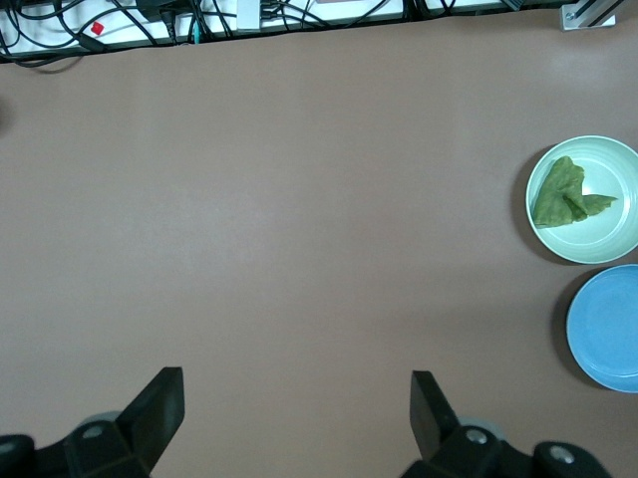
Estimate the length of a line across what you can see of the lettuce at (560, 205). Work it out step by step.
Real size ≈ 9.5 cm
Edges: (540, 228), (583, 181)
Apparent size = √((583 − 540)² + (228 − 181)²) = 64 px
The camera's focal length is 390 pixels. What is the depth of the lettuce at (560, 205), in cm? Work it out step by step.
Distance = focal length × real size ÷ apparent size = 390 × 9.5 ÷ 64 = 57.9 cm
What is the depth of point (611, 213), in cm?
60.9
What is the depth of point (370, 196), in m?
0.629
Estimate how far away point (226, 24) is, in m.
0.645
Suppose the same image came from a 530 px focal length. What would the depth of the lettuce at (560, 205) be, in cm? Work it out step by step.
Distance = focal length × real size ÷ apparent size = 530 × 9.5 ÷ 64 = 78.7 cm
